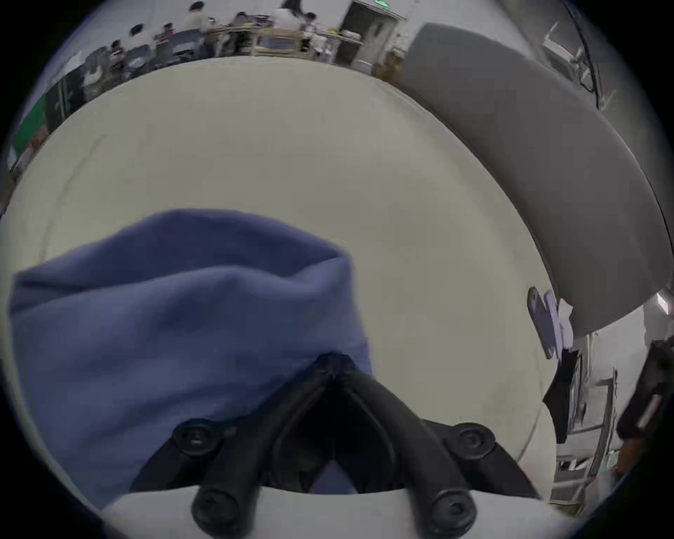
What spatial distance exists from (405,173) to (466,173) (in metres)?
0.234

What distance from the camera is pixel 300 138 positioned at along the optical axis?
21.8cm

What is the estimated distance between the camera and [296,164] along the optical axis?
195 mm

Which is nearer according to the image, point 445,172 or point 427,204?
point 427,204

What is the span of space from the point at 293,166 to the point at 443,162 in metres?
0.320

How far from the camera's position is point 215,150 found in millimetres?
171

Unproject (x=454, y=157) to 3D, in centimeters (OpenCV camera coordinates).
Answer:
(28.6, -27.8, 38.2)

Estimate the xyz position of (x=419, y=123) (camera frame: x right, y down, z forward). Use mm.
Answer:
(227, -406, 422)

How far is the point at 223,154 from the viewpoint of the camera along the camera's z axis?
17.2cm

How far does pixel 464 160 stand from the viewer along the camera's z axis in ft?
1.324

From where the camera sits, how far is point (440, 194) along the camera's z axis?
26.1 cm

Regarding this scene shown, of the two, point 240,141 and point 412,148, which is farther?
point 412,148

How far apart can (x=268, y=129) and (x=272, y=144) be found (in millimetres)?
41

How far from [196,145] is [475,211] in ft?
1.408

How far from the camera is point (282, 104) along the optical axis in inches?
10.08

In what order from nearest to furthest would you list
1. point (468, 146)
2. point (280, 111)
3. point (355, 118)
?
point (280, 111) < point (355, 118) < point (468, 146)

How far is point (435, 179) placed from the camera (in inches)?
10.99

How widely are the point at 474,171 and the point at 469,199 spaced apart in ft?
0.638

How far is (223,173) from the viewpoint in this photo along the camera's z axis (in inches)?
6.36

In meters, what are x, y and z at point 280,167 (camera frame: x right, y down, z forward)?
(-0.059, -0.108, 0.186)

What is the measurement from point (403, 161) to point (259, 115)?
0.761 ft

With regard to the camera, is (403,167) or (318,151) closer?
(318,151)

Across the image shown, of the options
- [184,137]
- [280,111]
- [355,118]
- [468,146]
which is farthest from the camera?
[468,146]
